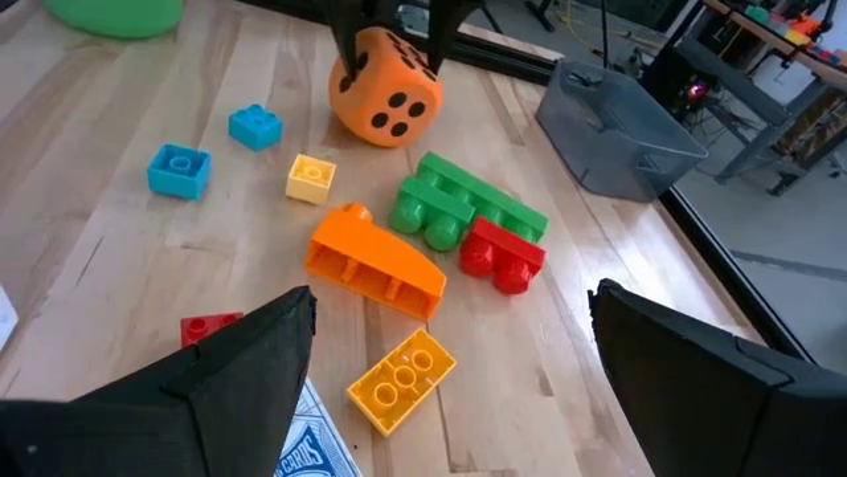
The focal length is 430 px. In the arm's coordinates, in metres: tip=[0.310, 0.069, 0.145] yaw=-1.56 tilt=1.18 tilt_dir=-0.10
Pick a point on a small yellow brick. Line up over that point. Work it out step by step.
Small yellow brick: at (310, 176)
Where the gripper would land: below the image
Error right in the image ~ -0.065 m
Error up in the image ~ 0.208 m
Image right, in the arm's axes = (cos(yaw), sin(yaw)) = (cos(-1.56), sin(-1.56)) = (0.011, -1.000)
Image up, in the arm's axes = (-sin(yaw), cos(yaw)) = (1.000, 0.011)
Move = error right * image right + error up * image up = -0.065 * (0.011, -1.000) + 0.208 * (1.000, 0.011) = (0.207, 0.067) m
New position = tip + move = (0.310, 0.069) + (0.207, 0.067) = (0.517, 0.136) m
Distance to move = sqrt(0.207**2 + 0.067**2) = 0.218 m
Lined up before moving (within 0.02 m)? 0.218 >= 0.02, so no
